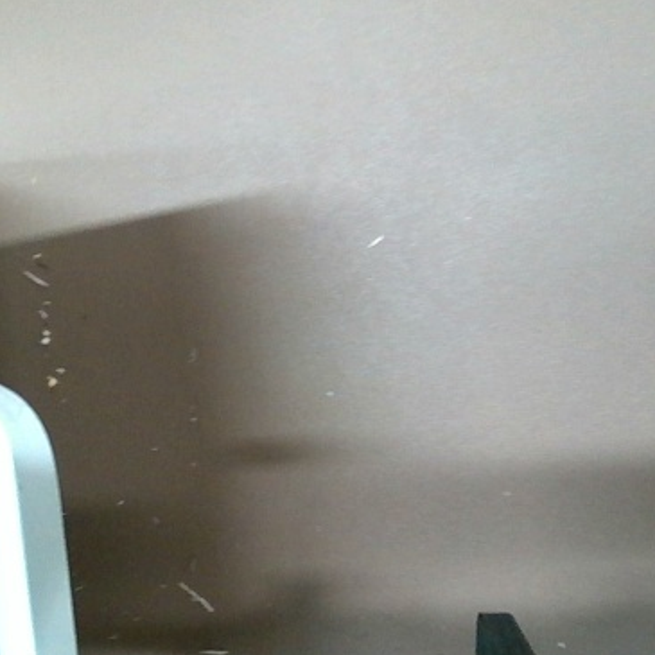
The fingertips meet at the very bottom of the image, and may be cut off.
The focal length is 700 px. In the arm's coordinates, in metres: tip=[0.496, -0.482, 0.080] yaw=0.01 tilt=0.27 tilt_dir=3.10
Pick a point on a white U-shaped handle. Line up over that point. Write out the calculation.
White U-shaped handle: pixel (4, 438)
Going straight down, the gripper lands at: (357, 523)
Offset right in the picture ≈ -0.027 m
Offset up in the picture ≈ 0.055 m
Picture right, in the arm's axes = (cos(yaw), sin(yaw)) = (cos(0.01), sin(0.01)) = (1.000, 0.010)
Picture up, in the arm's axes = (-sin(yaw), cos(yaw)) = (-0.010, 1.000)
Move = offset right × picture right + offset up × picture up = -0.027 × (1.000, 0.010) + 0.055 × (-0.010, 1.000) = (-0.028, 0.055) m
Goal = tip + move = (0.496, -0.482) + (-0.028, 0.055) = (0.468, -0.427) m
Length of the move = √((-0.028)² + 0.055²) = 0.062 m
Already lined up (within 0.02 m)? 0.062 ≥ 0.02, so no
